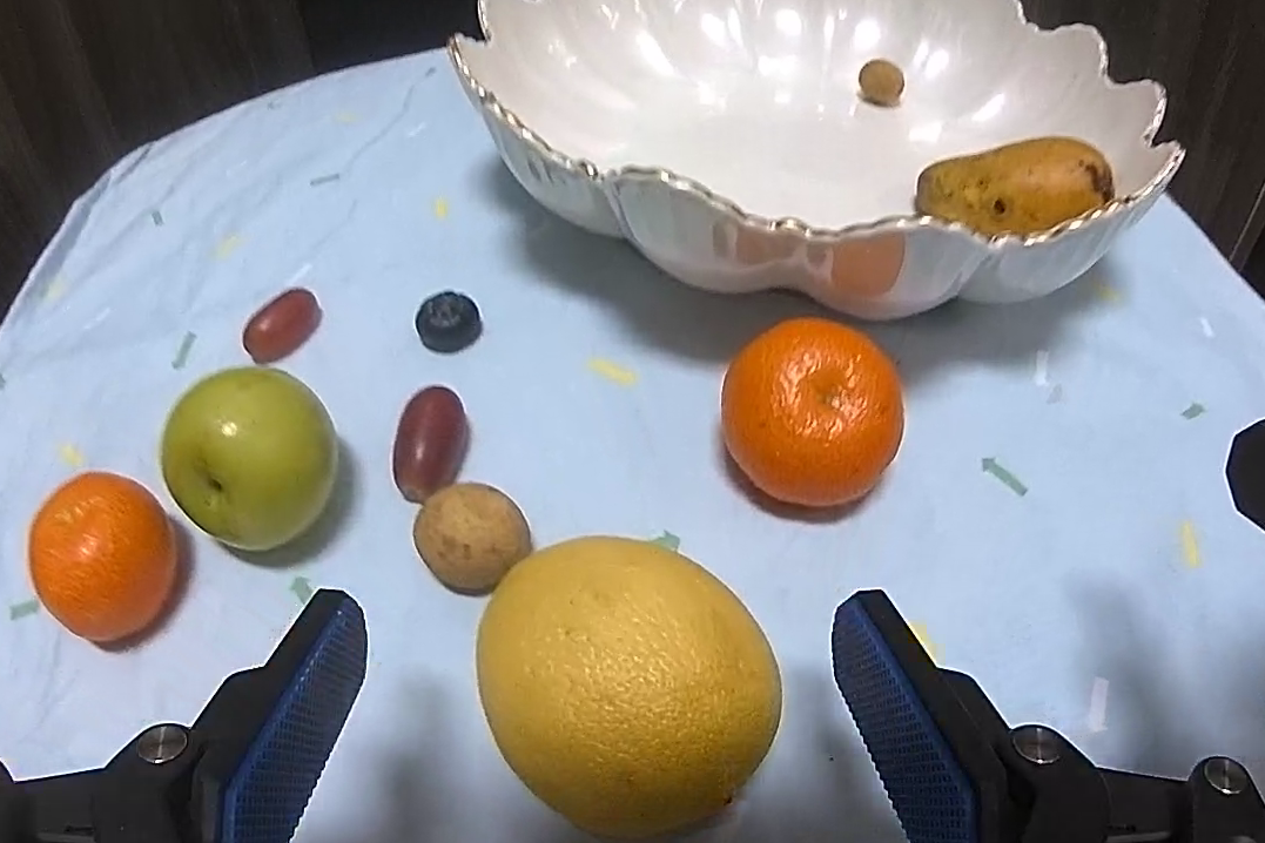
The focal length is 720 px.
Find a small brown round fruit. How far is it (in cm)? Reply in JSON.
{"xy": [466, 534], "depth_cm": 16.2}
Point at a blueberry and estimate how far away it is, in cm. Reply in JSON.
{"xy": [446, 317], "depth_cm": 22.4}
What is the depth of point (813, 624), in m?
0.161
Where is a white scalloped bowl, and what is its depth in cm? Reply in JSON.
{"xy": [668, 100], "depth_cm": 32.0}
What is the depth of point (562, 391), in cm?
21.5
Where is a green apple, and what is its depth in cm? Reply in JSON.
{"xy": [251, 450], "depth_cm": 15.7}
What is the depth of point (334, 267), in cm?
26.1
